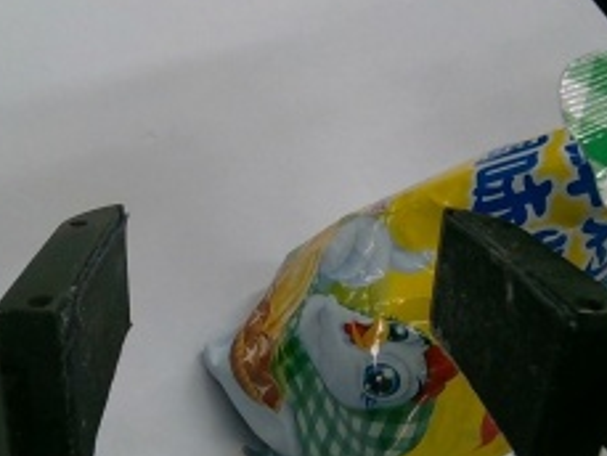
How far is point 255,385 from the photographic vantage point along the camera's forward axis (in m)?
0.194

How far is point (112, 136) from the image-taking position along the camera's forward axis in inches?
9.71

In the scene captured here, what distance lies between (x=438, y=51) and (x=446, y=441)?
1.074 feet

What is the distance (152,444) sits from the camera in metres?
0.199

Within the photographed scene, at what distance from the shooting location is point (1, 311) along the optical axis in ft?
0.221

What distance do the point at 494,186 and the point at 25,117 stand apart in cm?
18.1

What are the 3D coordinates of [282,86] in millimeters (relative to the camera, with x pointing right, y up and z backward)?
(-13, 77, -318)

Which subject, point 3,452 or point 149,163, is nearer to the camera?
point 3,452

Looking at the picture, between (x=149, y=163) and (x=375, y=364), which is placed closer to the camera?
(x=375, y=364)

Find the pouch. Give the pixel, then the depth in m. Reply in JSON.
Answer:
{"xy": [406, 359], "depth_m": 0.161}

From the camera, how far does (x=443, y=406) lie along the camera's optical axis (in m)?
0.150

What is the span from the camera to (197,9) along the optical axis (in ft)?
1.016

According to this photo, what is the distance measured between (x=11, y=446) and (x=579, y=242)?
14.0 cm

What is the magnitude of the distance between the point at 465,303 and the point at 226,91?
0.221 m

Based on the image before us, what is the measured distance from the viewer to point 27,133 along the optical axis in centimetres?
22.5

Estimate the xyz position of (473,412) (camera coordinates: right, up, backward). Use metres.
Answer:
(0.039, -0.044, -0.141)

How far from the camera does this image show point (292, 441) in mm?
183

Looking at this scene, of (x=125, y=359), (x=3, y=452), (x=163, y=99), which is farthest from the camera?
(x=163, y=99)
